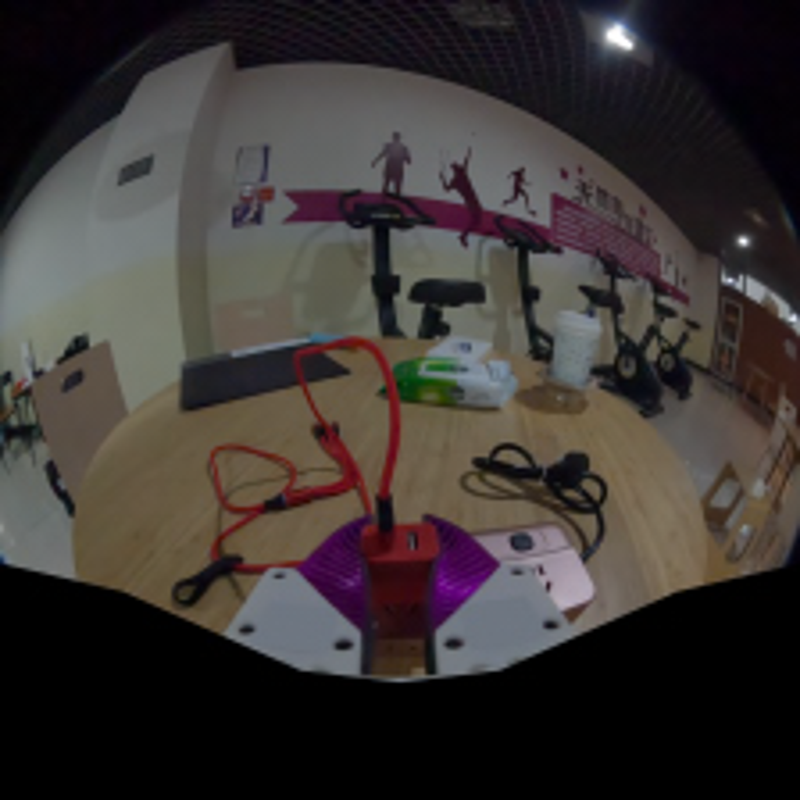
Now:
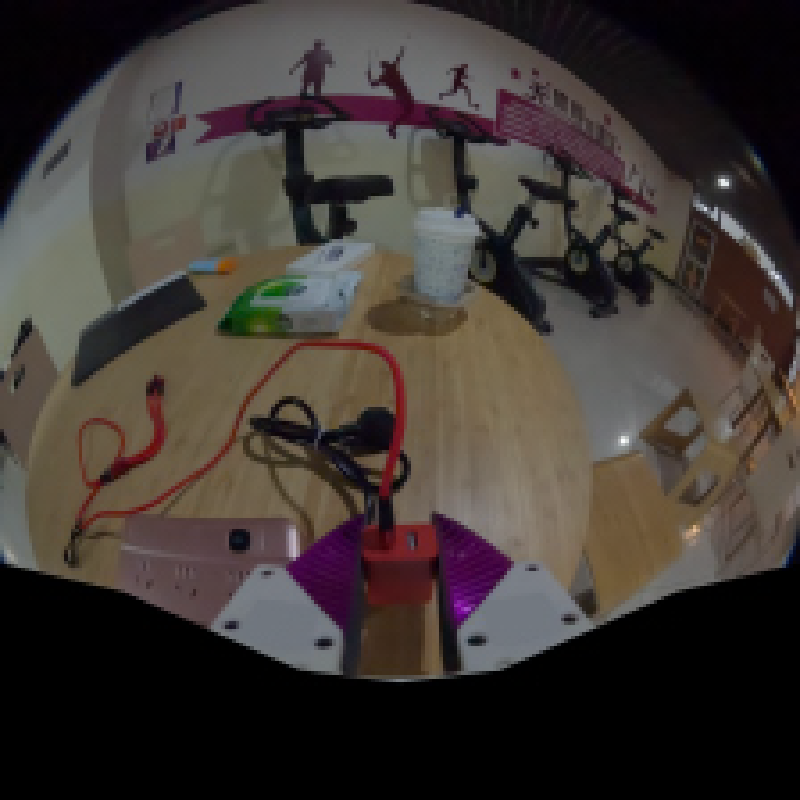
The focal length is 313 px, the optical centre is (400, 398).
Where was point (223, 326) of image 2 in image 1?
[384, 392]
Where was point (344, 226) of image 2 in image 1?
[438, 329]
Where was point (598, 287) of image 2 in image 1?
[644, 390]
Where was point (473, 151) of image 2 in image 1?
[533, 262]
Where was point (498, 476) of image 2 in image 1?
[650, 499]
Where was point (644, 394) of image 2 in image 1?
[691, 482]
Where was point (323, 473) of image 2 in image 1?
[544, 504]
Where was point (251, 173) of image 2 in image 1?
[336, 266]
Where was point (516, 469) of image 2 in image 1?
[658, 494]
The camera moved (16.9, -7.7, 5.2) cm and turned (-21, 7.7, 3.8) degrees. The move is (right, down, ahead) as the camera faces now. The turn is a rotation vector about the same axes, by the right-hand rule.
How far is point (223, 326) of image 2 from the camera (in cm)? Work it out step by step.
Match in image 1: (384, 392)
Lens distortion: too large to triangulate
Estimated depth ~ 40.3 cm
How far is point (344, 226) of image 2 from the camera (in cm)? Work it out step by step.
Match in image 1: (438, 329)
Lens distortion: too large to triangulate
Estimated depth ~ 98.4 cm
